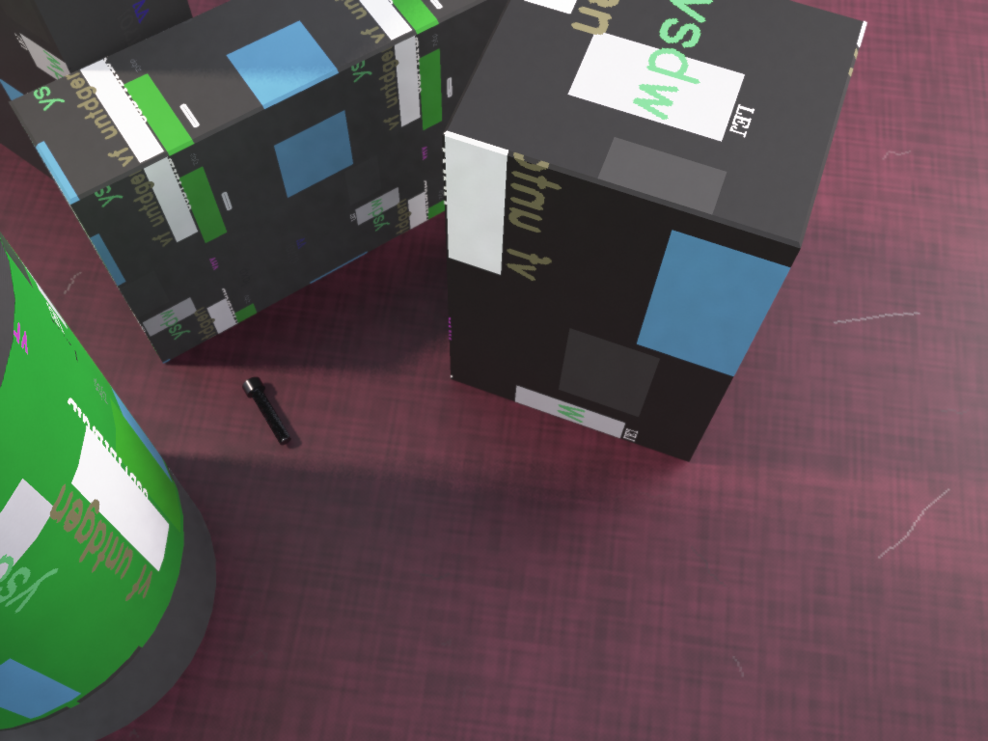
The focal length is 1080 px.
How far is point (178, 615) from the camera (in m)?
0.280
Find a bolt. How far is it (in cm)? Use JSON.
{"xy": [265, 408], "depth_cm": 33.2}
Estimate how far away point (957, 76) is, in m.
0.401
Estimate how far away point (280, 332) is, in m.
0.349
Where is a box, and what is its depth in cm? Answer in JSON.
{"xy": [634, 201], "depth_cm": 22.7}
